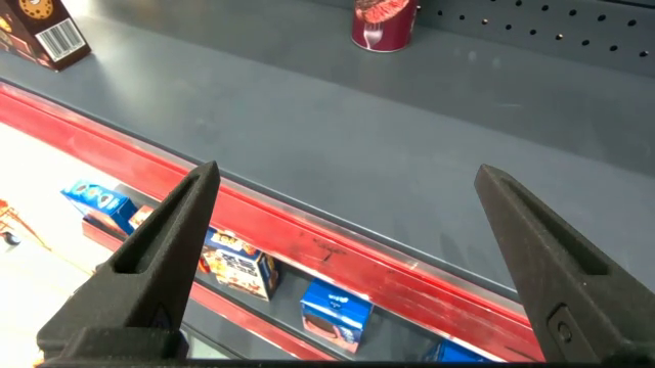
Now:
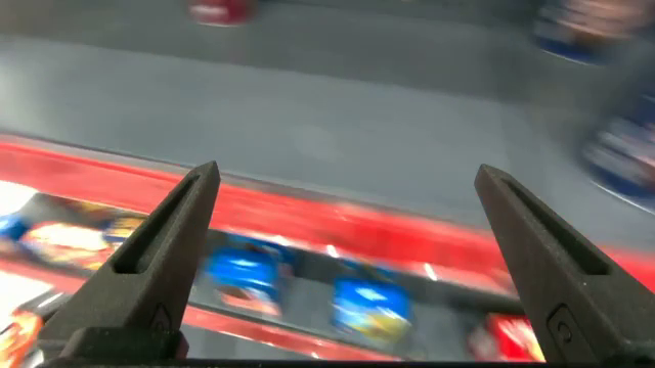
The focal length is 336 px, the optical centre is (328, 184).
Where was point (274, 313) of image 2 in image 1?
[350, 348]
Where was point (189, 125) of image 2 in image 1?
[346, 168]
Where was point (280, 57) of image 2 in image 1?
[442, 99]
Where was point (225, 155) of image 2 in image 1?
[389, 216]
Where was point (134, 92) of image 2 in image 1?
[286, 117]
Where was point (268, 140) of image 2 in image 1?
[437, 205]
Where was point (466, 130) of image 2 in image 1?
out of view
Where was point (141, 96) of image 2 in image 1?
[293, 123]
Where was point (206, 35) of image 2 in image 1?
[358, 60]
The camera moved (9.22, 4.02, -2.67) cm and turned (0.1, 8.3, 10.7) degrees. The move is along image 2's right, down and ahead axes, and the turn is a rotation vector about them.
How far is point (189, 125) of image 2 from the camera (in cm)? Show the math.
Match in image 1: (346, 168)
Lens distortion: small
With the camera's turn undone = (346, 168) rotated by (-0.1, -8.3, -10.7) degrees = (294, 170)
Shift in x = 294 - 189 = 105 px
Pixels from centre = 294 - 328 = -34 px
Depth = (focal length * move right - pixels from centre * move ahead) / shift = (336 * 9.22 - (-34) * (-2.67)) / 105 = (3097.92 - 90.78) / 105 = 3007.14 / 105 = 28.6 cm
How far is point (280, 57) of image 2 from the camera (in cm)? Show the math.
Match in image 1: (442, 99)
Lens distortion: small
With the camera's turn undone = (442, 99) rotated by (-0.1, -8.3, -10.7) degrees = (373, 88)
Shift in x = 373 - 280 = 93 px
Pixels from centre = 373 - 328 = 45 px
Depth = (focal length * move right - pixels from centre * move ahead) / shift = (336 * 9.22 - 45 * (-2.67)) / 93 = (3097.92 - (-120.15)) / 93 = 3218.07 / 93 = 34.6 cm
